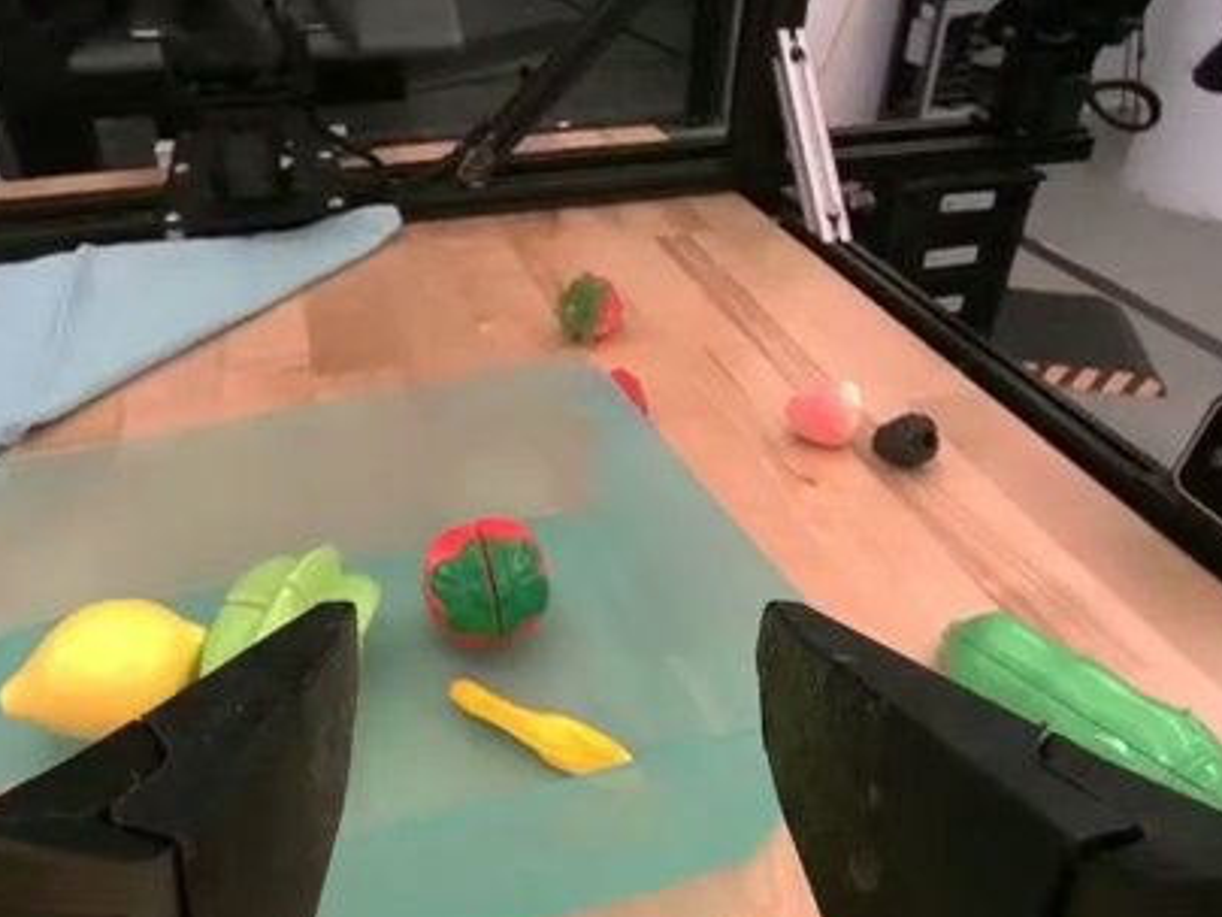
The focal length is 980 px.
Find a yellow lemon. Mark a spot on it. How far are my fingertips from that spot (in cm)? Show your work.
Where the fingertips would meet: at (565, 648), depth ≈ 11.0 cm
Yellow lemon: at (113, 661), depth ≈ 29.5 cm
Forward = object depth - fingertip depth = 29.5 - 11.0 = 18.5 cm
Right of the fingertips ≈ -11.9 cm
Down from the fingertips ≈ 3.7 cm
Total distance = √(forward² + right² + down²) = √(18.5² + (-11.9)² + 3.7²) = 22.3 cm
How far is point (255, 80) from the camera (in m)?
0.62
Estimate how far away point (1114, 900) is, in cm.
5.5
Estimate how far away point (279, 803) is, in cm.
7.7
